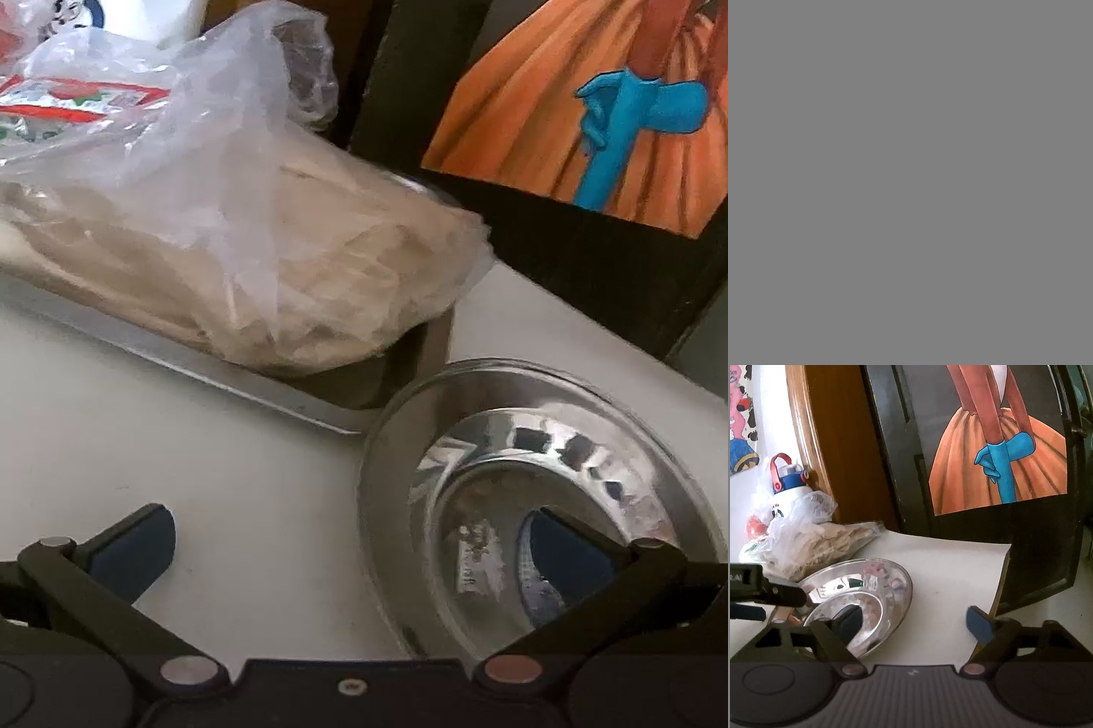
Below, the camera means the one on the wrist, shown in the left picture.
Is the shiny steel plate located at [539, 461] nearer to the point the photo was taken from than the steel tray located at [169, 343]?
No

I need to know which of pixel [10, 433] and pixel [680, 651] is farther from the camera.
pixel [10, 433]

Camera-to-pixel [201, 49] range (meters)?
0.217

Distance of pixel [102, 171] from the lens (meters)?
0.182

What's the camera depth reading for pixel [143, 275] (meters)?
0.191

Can you tell how far pixel [190, 350] is from the camera (meters)?
0.192

Is it more than 0.3 m from the camera to pixel [125, 451]?
No

